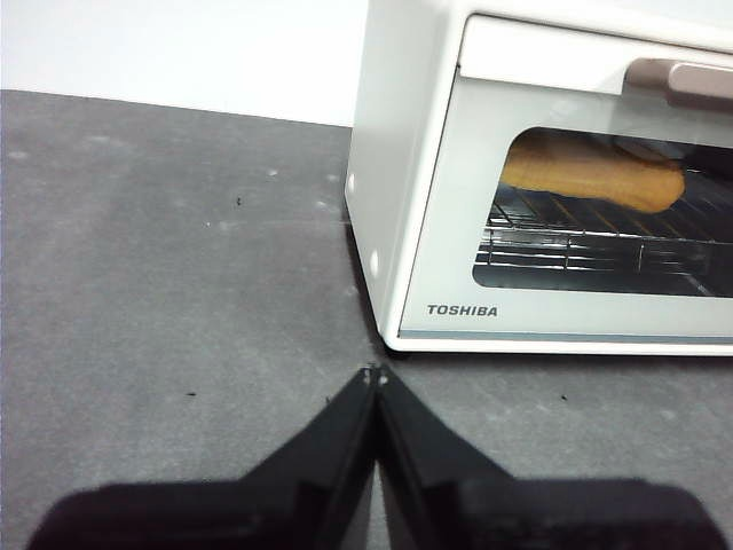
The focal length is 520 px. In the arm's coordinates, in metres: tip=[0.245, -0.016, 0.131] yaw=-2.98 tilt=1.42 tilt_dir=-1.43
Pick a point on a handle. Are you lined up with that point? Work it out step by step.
Handle: at (691, 85)
Going straight down, the gripper lands: below the image
Offset right in the image: about 0.114 m
Offset up in the image: about 0.121 m
Image right, in the arm's axes = (cos(yaw), sin(yaw)) = (cos(-2.98), sin(-2.98)) = (-0.987, -0.161)
Image up, in the arm's axes = (-sin(yaw), cos(yaw)) = (0.161, -0.987)
Move = offset right * image right + offset up * image up = 0.114 * (-0.987, -0.161) + 0.121 * (0.161, -0.987) = (-0.093, -0.138) m
New position = tip + move = (0.245, -0.016) + (-0.093, -0.138) = (0.152, -0.154) m
Length of the move = sqrt((-0.093)^2 + (-0.138)^2) = 0.166 m
Lined up (within 0.02 m)? 0.166 >= 0.02, so no
